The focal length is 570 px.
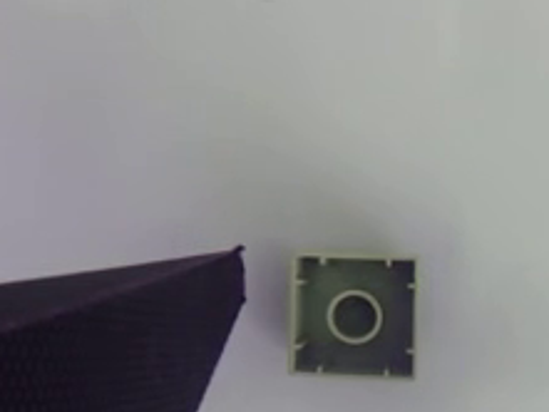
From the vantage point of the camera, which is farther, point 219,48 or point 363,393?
point 219,48

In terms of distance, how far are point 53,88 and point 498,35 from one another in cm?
15.3

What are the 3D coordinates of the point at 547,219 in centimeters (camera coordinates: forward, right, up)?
(14.7, 7.7, -0.5)

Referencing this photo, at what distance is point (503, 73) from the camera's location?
0.508ft

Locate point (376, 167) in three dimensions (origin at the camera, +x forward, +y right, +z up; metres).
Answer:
(0.161, 0.029, 0.011)

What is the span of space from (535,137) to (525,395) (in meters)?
0.076

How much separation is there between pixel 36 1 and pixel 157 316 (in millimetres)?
166

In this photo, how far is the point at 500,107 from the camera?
0.154 metres

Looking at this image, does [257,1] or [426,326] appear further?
[257,1]

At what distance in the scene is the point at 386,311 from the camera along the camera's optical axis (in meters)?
0.136

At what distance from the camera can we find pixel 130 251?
17.5 centimetres

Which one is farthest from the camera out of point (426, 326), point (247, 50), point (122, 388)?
point (247, 50)

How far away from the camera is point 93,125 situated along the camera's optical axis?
184mm

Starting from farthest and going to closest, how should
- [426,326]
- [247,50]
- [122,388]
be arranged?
1. [247,50]
2. [426,326]
3. [122,388]

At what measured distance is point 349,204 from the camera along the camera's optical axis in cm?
16.1

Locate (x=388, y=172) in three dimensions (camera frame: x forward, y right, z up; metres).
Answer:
(0.160, 0.033, 0.010)

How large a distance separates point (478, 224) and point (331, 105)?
5.5 cm

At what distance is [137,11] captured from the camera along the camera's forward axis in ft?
0.609

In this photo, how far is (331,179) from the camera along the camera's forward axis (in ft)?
0.535

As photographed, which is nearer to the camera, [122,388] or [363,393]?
[122,388]

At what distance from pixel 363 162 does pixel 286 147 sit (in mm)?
23

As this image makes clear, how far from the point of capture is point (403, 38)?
16.3 cm

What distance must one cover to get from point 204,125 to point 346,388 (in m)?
0.089
